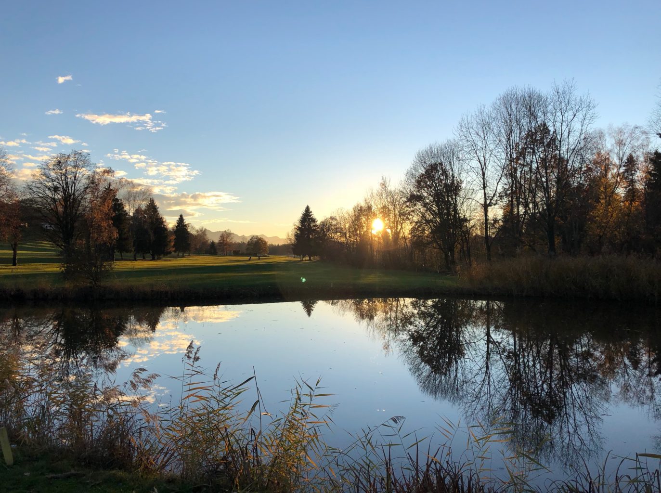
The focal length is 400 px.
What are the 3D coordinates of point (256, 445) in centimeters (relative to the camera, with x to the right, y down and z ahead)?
(-92, 247, 502)

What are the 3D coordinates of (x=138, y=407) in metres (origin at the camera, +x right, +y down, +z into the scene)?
(-3.56, 2.98, 7.53)

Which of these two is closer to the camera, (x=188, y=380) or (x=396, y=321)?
(x=188, y=380)

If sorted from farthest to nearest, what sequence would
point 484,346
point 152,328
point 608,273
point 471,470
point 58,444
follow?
point 608,273
point 152,328
point 484,346
point 58,444
point 471,470

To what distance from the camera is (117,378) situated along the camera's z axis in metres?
9.85

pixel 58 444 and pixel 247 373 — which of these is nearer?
pixel 58 444

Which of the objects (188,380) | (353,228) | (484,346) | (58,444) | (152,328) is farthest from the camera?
(353,228)

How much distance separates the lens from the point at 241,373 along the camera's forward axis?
398 inches

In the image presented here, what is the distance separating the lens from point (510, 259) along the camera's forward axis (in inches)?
1075

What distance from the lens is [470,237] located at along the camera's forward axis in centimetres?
4353

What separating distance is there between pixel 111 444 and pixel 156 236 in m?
58.5

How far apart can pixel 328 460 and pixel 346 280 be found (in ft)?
86.8

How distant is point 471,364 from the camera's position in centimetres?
1180

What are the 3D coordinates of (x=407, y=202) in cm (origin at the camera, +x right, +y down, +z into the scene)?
(764, -437, 4016)

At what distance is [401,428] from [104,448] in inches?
184

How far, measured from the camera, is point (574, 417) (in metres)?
7.85

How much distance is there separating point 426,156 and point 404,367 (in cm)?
3263

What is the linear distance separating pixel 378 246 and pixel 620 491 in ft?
156

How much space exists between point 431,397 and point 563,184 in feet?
87.1

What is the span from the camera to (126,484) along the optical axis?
15.0 ft

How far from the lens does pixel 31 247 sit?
60.6 meters

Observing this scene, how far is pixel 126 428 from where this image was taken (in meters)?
6.08

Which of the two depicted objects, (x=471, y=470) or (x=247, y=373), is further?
(x=247, y=373)
